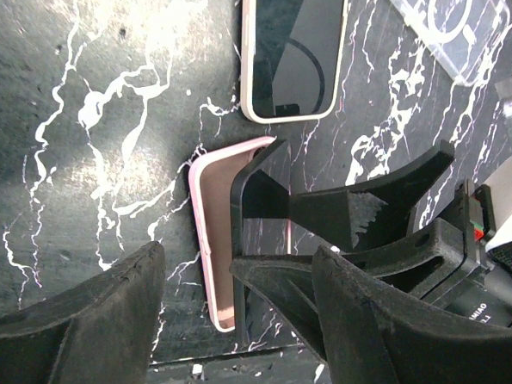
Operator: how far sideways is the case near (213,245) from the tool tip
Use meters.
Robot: left by 0.019
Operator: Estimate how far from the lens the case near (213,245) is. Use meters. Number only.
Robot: 0.279
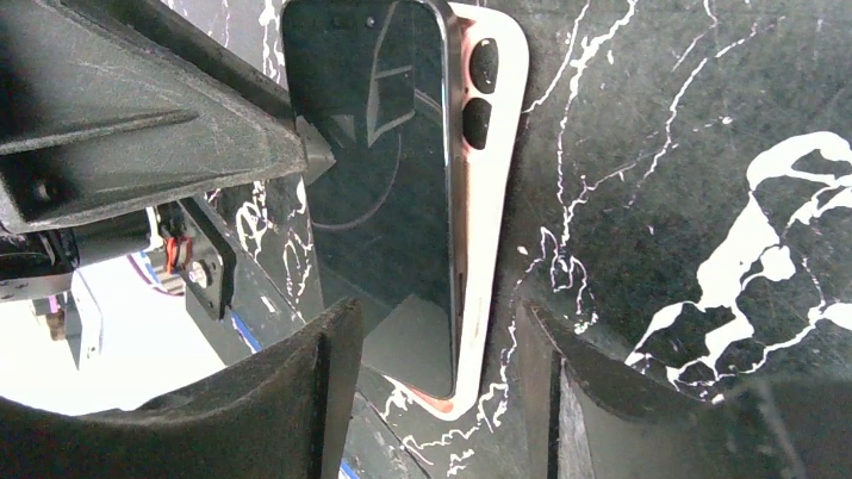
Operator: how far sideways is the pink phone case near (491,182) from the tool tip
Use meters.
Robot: right by 0.017
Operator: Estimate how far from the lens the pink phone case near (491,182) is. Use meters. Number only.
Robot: 0.162
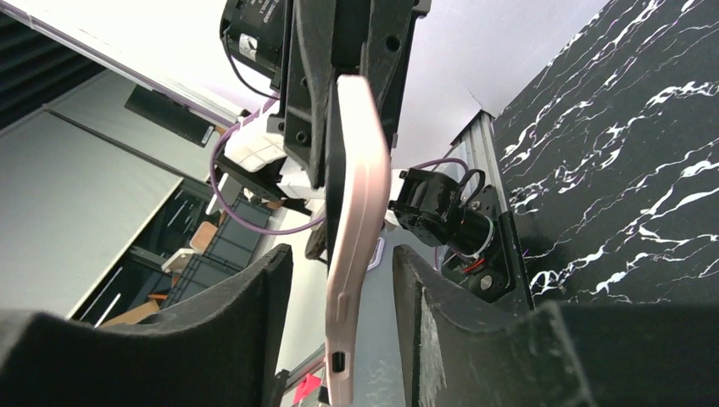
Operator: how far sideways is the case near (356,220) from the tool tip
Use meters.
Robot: right by 0.007
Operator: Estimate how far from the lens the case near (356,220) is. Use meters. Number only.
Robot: 0.106
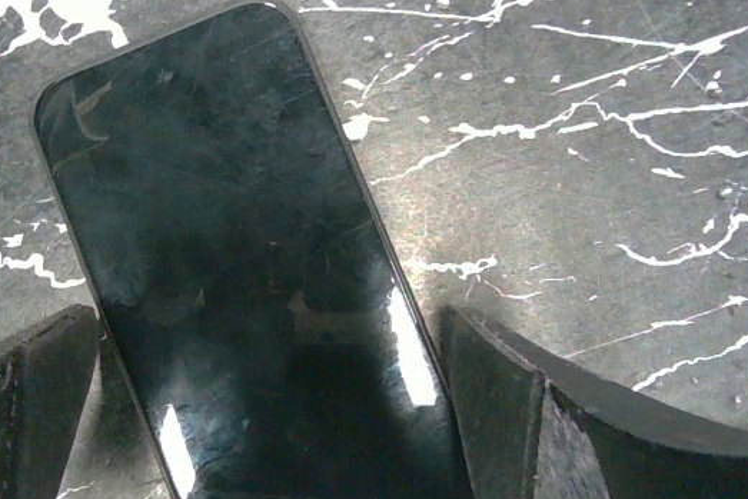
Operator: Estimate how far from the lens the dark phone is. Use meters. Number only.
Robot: 0.153
